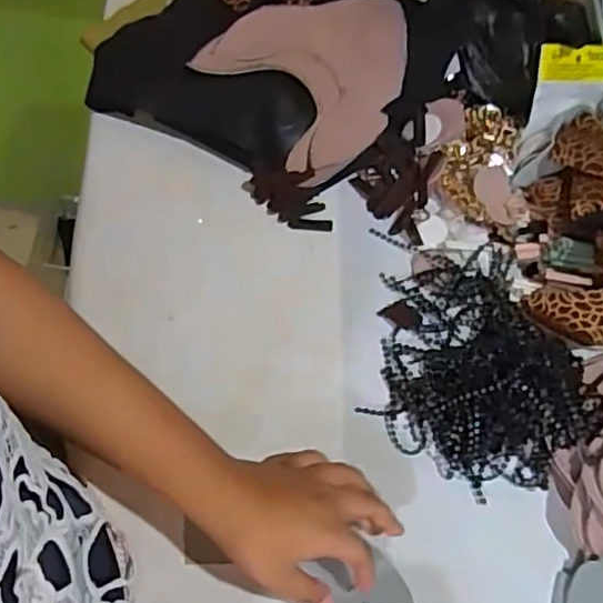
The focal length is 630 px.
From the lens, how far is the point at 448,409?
1.655ft

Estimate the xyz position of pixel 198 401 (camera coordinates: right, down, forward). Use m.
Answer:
(-0.083, 0.078, 0.489)

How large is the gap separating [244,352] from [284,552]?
0.547 ft

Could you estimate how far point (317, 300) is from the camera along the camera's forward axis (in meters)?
0.537

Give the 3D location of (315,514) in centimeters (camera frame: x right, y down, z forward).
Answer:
(0.6, 13.3, 40.6)

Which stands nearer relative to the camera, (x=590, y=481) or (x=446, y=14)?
(x=590, y=481)

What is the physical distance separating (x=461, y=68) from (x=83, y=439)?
0.450 metres

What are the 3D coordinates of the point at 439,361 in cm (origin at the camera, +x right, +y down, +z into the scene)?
(10.4, 4.7, 52.8)

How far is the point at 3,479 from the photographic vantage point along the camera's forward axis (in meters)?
0.212

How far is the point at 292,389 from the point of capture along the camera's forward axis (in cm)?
50.7

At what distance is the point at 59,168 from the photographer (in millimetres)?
1057

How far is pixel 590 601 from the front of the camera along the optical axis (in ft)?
1.630

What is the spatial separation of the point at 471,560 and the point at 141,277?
324 millimetres

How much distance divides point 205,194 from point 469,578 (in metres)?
0.356

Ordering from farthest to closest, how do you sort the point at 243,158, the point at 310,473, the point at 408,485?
1. the point at 243,158
2. the point at 408,485
3. the point at 310,473

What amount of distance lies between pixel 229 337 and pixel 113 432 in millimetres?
166

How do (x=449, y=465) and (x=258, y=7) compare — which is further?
(x=258, y=7)

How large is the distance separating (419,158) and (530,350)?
0.607 feet

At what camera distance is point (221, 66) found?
554mm

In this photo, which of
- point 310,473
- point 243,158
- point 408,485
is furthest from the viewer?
point 243,158

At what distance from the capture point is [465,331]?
0.547m

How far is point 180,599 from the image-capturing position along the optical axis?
433 millimetres
